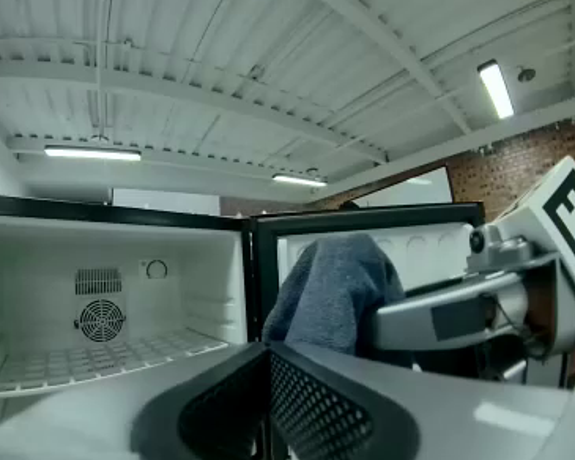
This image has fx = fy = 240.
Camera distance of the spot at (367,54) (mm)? 1877 mm
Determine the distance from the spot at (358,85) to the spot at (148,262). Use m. 2.740 m
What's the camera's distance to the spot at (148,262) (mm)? 452 mm
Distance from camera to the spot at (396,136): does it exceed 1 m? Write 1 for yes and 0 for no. 1
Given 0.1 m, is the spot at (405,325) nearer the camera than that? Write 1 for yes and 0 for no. 0
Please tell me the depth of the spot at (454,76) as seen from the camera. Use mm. 2045 mm
